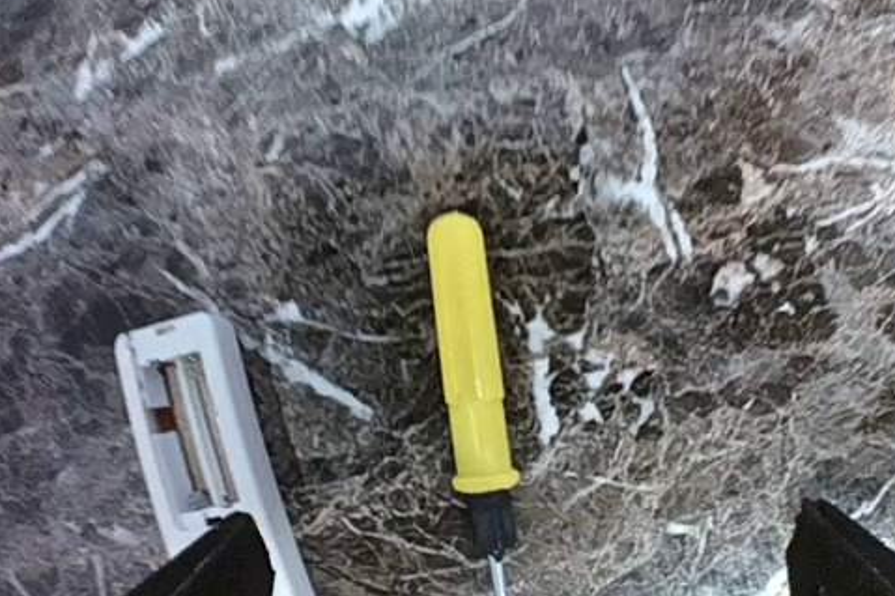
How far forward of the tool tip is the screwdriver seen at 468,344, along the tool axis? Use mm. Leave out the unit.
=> 85
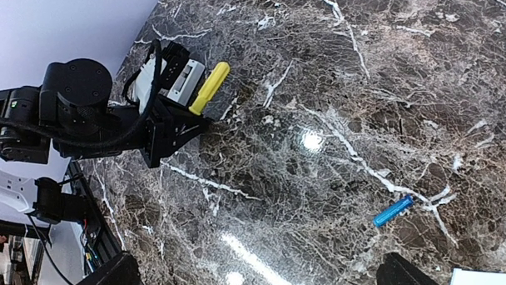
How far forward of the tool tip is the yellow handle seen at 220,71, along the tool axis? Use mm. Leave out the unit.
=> 313
